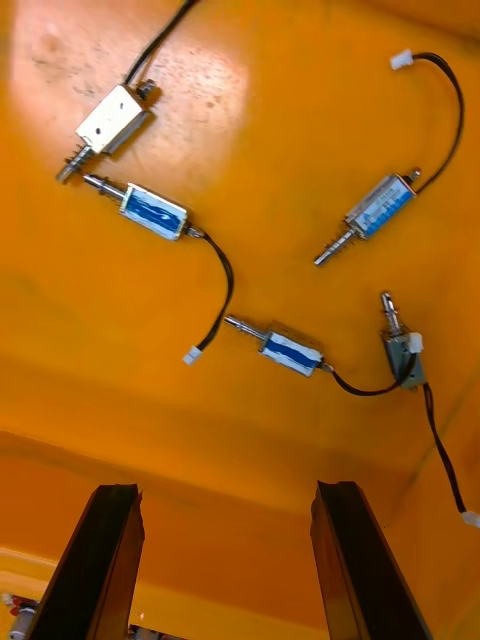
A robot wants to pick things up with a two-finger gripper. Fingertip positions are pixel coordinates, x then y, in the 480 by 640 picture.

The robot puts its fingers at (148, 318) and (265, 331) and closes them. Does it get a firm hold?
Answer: Yes

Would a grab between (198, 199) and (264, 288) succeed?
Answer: No

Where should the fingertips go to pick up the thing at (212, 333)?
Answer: [[197, 290], [252, 299]]

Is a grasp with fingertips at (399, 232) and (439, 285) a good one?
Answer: No

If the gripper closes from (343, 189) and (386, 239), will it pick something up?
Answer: Yes

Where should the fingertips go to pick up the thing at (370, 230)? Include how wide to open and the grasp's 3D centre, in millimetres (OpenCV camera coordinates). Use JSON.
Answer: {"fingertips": [[331, 197], [378, 249]], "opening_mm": 35, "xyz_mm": [60, -41, 189]}

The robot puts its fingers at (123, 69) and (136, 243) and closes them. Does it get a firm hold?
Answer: Yes

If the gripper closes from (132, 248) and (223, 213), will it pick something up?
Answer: Yes

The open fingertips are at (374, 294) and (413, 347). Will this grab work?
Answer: No

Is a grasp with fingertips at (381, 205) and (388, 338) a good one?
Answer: No

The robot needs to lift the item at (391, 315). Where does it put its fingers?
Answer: [[358, 338], [434, 334]]

